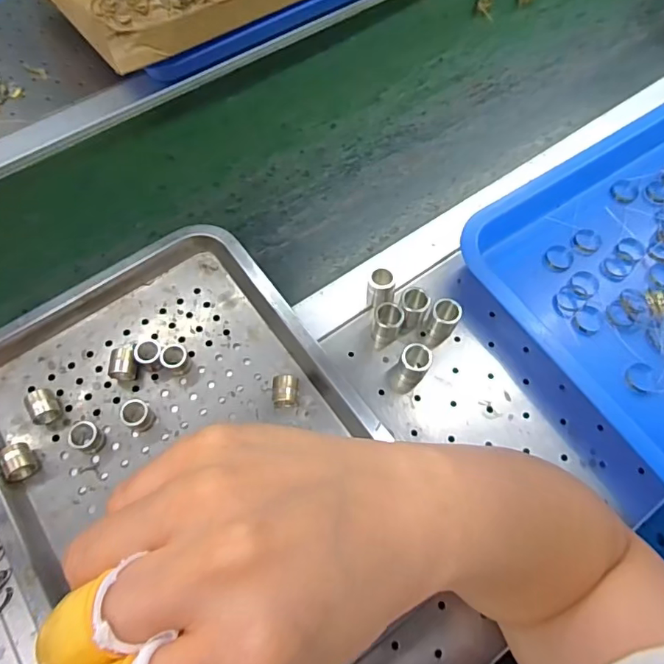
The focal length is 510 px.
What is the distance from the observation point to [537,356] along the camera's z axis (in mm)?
418

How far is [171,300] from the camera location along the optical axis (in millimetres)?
430

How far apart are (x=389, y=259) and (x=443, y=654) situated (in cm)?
30.2

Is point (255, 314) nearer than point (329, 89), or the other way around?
point (255, 314)

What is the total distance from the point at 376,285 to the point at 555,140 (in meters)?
0.267

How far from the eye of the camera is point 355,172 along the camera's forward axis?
1.671ft

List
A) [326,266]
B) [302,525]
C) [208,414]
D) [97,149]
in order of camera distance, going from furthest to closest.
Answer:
[97,149]
[326,266]
[208,414]
[302,525]

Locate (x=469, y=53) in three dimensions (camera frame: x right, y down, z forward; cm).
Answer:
(15.7, -31.9, 58.9)

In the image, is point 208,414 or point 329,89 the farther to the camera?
point 329,89

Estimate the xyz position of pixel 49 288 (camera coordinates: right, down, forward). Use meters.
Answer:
(-0.252, -0.039, 0.450)

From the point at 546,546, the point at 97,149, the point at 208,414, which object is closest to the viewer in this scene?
the point at 546,546

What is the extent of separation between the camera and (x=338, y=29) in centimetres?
60.4

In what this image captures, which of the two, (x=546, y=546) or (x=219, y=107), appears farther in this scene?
(x=219, y=107)

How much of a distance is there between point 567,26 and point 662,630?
2.099 ft

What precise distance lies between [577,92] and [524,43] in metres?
0.093

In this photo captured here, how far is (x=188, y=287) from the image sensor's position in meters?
0.434

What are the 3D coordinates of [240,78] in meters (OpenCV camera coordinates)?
(-0.103, -0.283, 0.569)

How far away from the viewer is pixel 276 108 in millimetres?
548

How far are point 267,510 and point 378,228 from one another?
1.248ft

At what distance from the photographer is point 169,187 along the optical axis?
495mm

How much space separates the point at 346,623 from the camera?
12.5 centimetres

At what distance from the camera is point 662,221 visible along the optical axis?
468 mm

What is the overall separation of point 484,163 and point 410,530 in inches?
17.24
